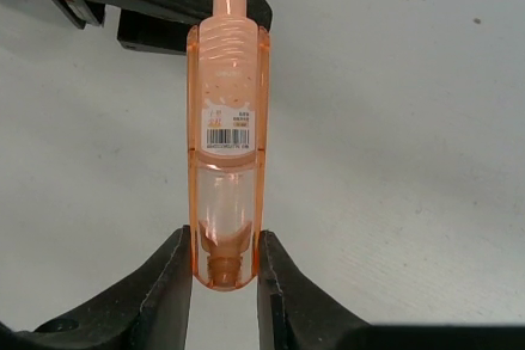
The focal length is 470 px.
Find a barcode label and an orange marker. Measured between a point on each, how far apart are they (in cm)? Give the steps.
Barcode label: pixel (219, 136), depth ≈ 14.4 cm
Orange marker: pixel (227, 49), depth ≈ 14.4 cm
Offset in the image plane ≈ 2.7 cm
Depth offset = 14.4 - 14.4 = 0.0 cm
Total distance = sqrt(offset in the image plane^2 + depth offset^2) = sqrt(2.7^2 + 0.0^2) = 2.7 cm
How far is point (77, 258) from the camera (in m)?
0.457
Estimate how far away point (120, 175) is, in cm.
47.4
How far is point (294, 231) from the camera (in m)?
0.420
